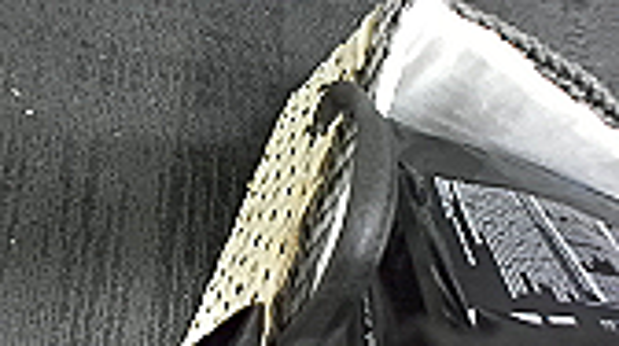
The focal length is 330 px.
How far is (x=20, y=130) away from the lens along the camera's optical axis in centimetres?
24.7

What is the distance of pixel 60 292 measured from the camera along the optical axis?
0.798 ft

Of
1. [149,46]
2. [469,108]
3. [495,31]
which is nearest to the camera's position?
[495,31]

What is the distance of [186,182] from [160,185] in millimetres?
21

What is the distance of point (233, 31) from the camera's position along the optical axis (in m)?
0.315

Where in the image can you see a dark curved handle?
(370, 185)

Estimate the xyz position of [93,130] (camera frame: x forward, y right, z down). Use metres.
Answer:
(0.264, -0.170, -0.041)

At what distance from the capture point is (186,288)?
273mm

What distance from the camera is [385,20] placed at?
0.167 metres

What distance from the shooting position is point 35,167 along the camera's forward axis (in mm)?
247

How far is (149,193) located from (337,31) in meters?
0.251

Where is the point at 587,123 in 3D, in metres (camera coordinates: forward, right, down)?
(0.211, 0.182, -0.038)

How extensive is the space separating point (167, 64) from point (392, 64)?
21.5 centimetres

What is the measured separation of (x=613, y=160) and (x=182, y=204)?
1.074 ft

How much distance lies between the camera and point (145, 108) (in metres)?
0.279

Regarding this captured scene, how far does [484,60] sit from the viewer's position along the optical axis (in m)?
0.193

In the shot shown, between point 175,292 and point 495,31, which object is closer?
point 495,31

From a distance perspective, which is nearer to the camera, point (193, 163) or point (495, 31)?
point (495, 31)
